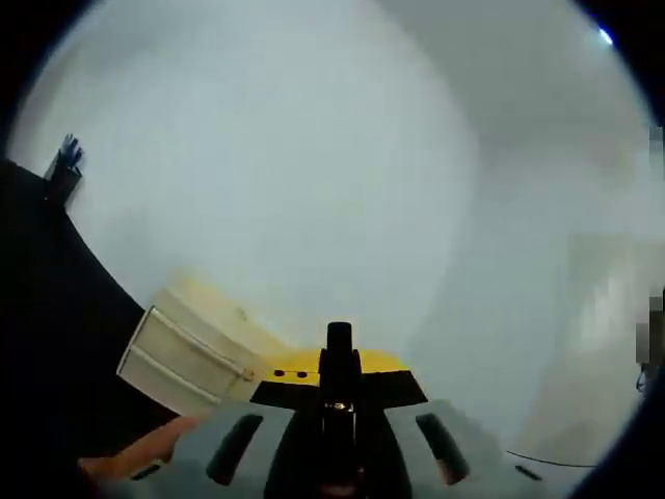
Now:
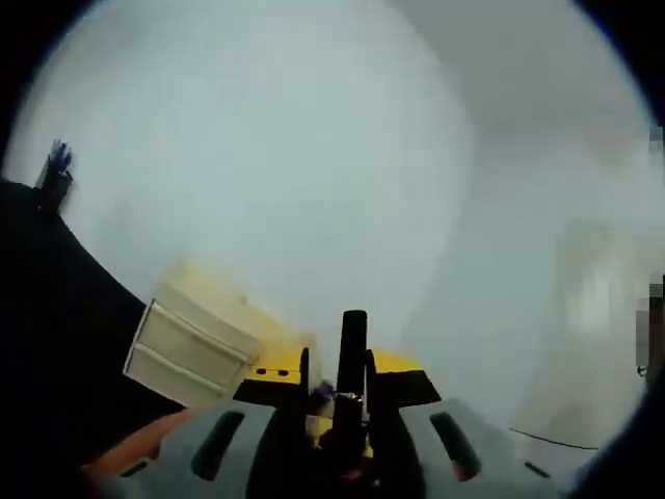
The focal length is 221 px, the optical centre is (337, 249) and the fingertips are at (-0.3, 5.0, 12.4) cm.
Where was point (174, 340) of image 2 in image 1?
[170, 346]
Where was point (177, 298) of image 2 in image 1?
[176, 307]
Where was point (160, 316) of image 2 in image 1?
[158, 322]
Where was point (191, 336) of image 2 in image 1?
[188, 344]
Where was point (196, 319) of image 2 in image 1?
[194, 328]
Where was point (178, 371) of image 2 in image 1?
[173, 378]
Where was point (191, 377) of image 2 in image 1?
[186, 385]
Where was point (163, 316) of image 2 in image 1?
[161, 322]
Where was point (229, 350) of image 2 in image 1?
[224, 362]
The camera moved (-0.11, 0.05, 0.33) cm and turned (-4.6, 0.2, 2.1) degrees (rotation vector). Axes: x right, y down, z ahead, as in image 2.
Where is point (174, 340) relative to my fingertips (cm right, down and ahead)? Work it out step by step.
In image 1: (170, 346)
Lens distortion: too large to triangulate
Depth: about 17.2 cm
Right of the camera: about -17.4 cm
Down from the camera: about 9.7 cm
Offset = (right, down, depth) - fingertips = (-17.4, 9.7, 17.2) - (-0.3, 5.0, 12.4) = (-17.1, 4.7, 4.8) cm
Between the fingers? no
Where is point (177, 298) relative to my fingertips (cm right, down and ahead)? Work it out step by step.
In image 1: (176, 307)
Lens distortion: too large to triangulate
Depth: about 17.4 cm
Right of the camera: about -16.0 cm
Down from the camera: about 4.9 cm
Offset = (right, down, depth) - fingertips = (-16.0, 4.9, 17.4) - (-0.3, 5.0, 12.4) = (-15.7, -0.1, 5.0) cm
Between the fingers? no
